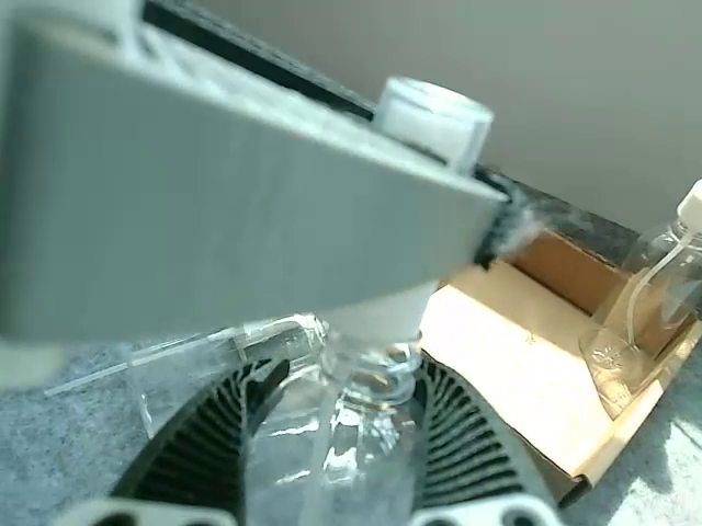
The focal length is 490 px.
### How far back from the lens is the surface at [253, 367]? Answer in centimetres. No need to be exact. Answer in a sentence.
Along the camera's viewing axis, the surface at [253, 367] is 12 centimetres out.

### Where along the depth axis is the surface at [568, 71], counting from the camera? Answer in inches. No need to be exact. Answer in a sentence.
Along the camera's viewing axis, the surface at [568, 71] is 16 inches out.

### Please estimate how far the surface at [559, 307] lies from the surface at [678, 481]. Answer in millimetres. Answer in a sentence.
Measured point to point, the surface at [559, 307] and the surface at [678, 481] are 125 millimetres apart.

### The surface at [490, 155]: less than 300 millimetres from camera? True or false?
false

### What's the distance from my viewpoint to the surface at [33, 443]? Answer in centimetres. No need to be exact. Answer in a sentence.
The surface at [33, 443] sits 23 centimetres from the camera.

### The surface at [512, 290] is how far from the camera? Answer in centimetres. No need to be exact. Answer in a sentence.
The surface at [512, 290] has a depth from the camera of 35 centimetres.

